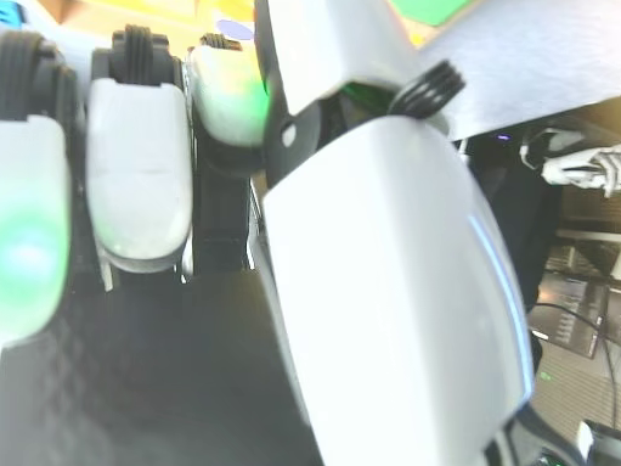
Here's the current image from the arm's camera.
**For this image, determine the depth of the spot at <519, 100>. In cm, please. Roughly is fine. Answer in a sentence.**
Looking through the camera, the spot at <519, 100> is about 34 centimetres away.

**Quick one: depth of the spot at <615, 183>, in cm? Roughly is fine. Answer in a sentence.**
In this image, the depth of the spot at <615, 183> is roughly 80 centimetres.

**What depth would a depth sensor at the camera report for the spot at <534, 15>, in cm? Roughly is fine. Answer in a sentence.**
The camera depth at the spot at <534, 15> is 22 centimetres.

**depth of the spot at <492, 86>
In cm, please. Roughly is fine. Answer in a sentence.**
The spot at <492, 86> sits 33 centimetres from the camera.

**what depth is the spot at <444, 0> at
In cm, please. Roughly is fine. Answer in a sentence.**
From where the picture was taken, the spot at <444, 0> is about 17 centimetres away.

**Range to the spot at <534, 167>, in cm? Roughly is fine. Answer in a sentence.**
The spot at <534, 167> has a depth from the camera of 97 centimetres.

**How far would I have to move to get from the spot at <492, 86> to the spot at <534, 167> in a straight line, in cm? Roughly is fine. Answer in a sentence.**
The spot at <492, 86> and the spot at <534, 167> are 75 centimetres apart.

